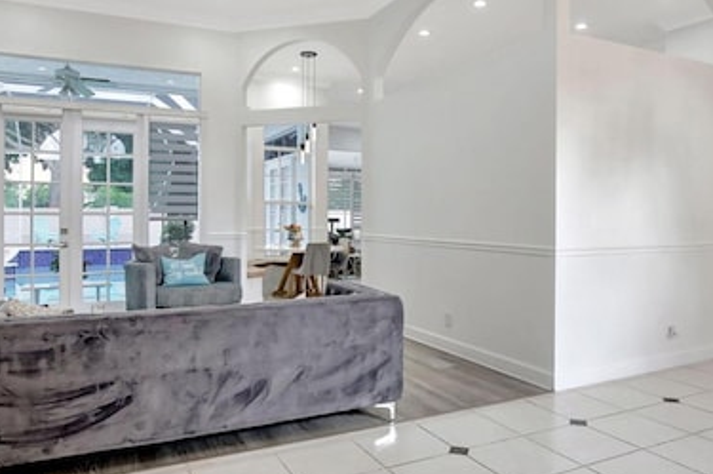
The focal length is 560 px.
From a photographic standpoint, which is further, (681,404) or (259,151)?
(259,151)

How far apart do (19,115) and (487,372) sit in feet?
17.5

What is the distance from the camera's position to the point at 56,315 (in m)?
2.66

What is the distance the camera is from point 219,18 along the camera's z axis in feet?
21.2

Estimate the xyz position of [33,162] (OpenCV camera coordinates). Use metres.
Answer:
(-3.45, -0.79, 5.95)

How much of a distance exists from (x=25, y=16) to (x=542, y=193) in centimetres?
541

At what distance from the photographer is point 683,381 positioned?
4.09 meters

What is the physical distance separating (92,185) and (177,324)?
13.8ft

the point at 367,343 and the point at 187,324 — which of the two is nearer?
the point at 187,324

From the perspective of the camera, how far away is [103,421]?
2604 mm

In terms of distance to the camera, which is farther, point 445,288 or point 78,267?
point 78,267

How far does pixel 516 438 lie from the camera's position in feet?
10.0

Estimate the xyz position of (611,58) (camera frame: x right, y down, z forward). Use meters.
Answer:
(1.84, -1.29, 4.06)

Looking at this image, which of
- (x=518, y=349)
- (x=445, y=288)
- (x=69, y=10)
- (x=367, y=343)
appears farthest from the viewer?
(x=69, y=10)

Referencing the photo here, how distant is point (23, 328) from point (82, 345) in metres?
0.25

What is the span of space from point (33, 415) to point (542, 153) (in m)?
3.38

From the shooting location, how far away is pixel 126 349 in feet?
8.60

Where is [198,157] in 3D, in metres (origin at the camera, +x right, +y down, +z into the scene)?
(-1.86, -0.94, 6.58)

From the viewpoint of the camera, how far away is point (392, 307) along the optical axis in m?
3.27

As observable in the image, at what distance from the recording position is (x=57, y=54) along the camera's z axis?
19.3 ft

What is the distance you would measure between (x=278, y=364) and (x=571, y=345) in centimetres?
215

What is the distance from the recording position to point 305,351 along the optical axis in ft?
9.98

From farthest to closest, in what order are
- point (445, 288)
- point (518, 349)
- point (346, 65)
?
1. point (346, 65)
2. point (445, 288)
3. point (518, 349)
